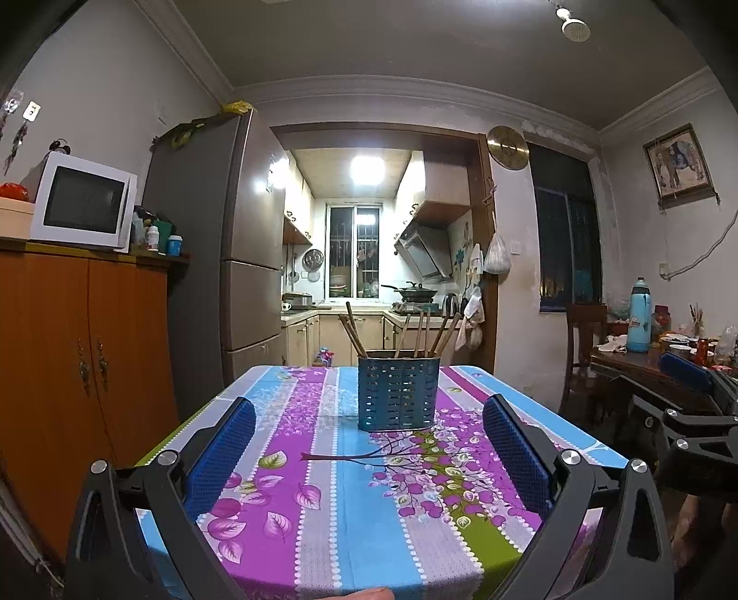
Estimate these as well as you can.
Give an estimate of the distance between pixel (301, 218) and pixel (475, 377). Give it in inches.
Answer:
108.0in.
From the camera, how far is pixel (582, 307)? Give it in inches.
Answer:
65.9in.
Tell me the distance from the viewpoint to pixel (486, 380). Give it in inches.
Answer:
30.7in.
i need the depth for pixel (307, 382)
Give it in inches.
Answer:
30.0in.
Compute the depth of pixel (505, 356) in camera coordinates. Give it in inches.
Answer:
66.9in.
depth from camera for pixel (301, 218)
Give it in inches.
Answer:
117.9in.
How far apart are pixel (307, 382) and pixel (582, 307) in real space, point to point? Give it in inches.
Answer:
78.9in.
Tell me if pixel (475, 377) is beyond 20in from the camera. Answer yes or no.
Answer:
Yes.
